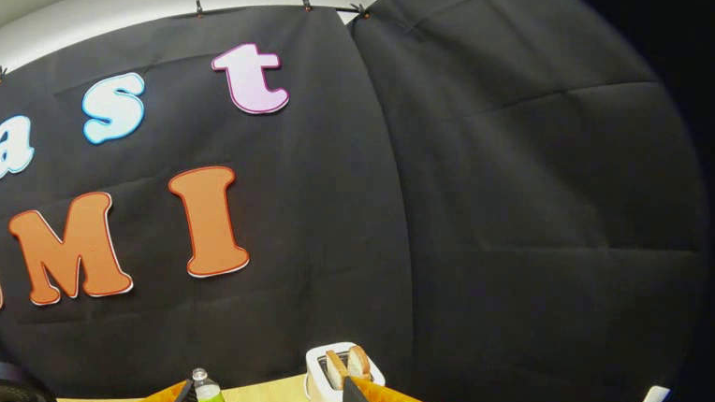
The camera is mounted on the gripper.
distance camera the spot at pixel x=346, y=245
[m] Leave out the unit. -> 0.823
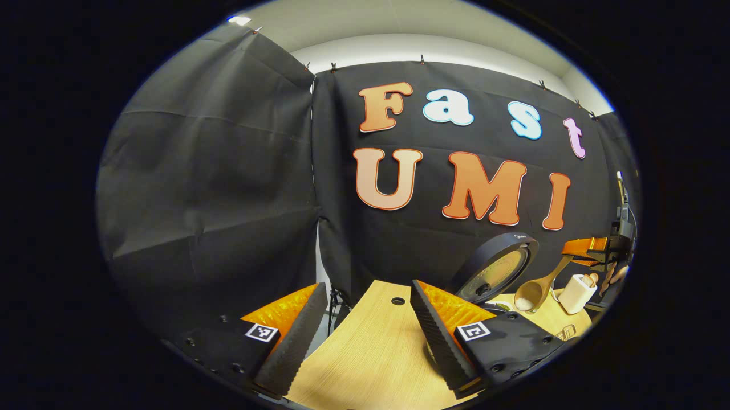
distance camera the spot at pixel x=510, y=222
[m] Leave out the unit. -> 0.601
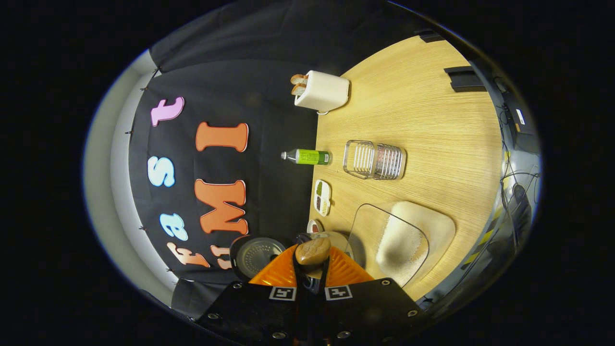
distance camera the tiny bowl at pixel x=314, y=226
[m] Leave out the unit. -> 0.773
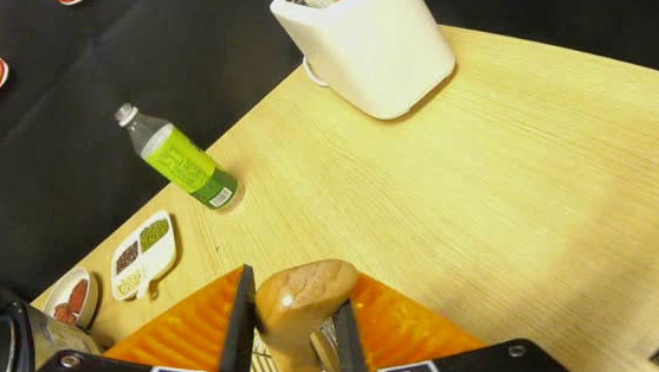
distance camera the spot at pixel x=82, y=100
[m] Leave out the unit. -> 0.558
